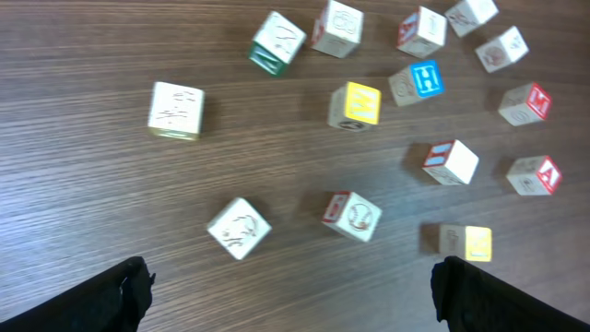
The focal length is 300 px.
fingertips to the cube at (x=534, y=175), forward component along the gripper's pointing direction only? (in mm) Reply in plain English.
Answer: 193 millimeters forward.
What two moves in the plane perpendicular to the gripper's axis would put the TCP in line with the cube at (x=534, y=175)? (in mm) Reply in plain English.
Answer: You'd move 240 millimeters to the right and 66 millimeters down.
